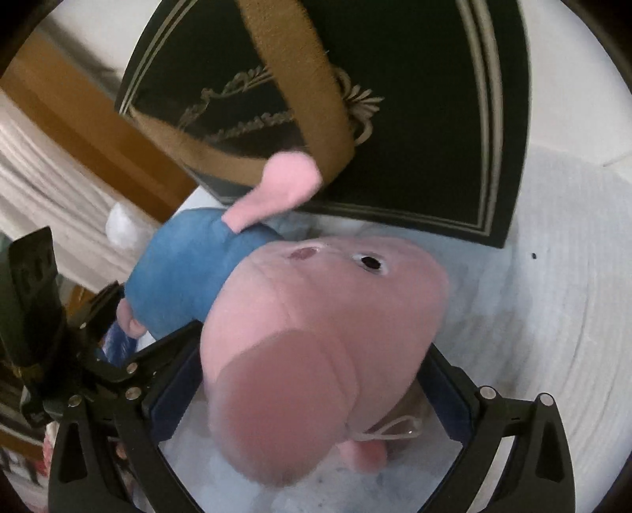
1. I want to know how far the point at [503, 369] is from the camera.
Around 78 mm.
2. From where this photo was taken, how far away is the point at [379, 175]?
About 101 mm from the camera.
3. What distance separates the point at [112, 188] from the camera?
Maybe 361 mm.
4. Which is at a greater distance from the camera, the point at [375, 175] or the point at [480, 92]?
The point at [375, 175] sits farther back.
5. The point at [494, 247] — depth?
Roughly 102 mm from the viewpoint.
